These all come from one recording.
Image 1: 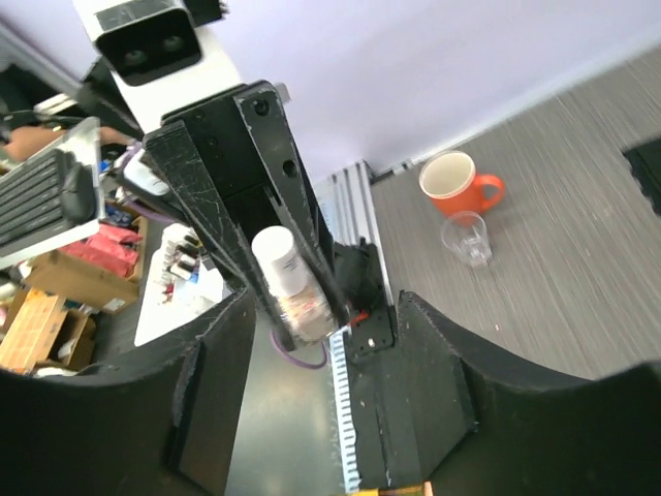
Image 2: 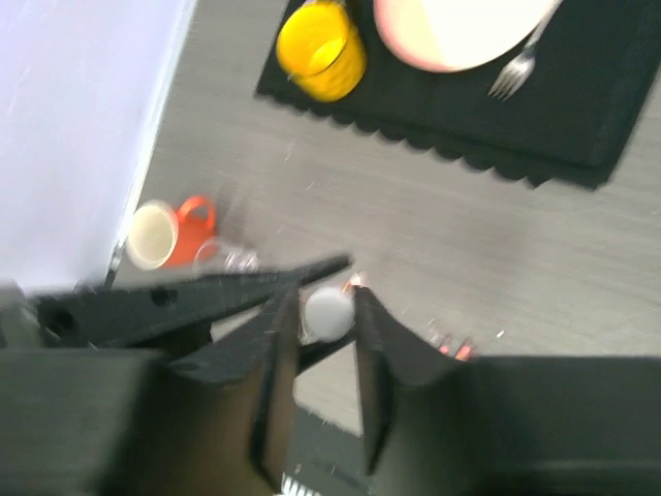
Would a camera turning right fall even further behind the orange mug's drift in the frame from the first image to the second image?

Yes.

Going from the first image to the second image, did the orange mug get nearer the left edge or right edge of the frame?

Left edge.

